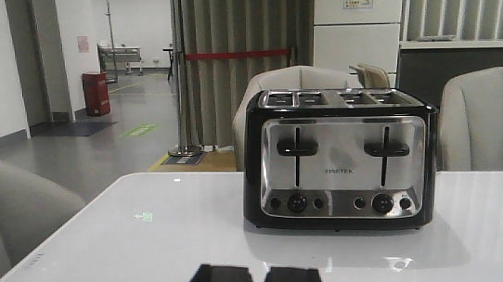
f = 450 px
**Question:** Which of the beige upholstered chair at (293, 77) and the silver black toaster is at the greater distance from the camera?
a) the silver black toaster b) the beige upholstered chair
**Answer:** b

